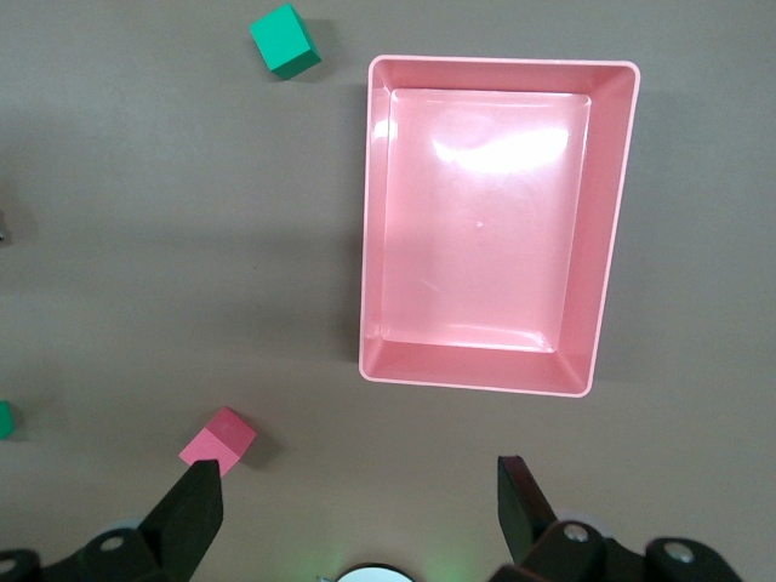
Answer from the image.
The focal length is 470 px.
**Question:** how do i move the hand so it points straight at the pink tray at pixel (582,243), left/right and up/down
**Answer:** right 8.8 inches; up 2.9 inches

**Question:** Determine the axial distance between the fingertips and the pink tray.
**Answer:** approximately 14.0 inches

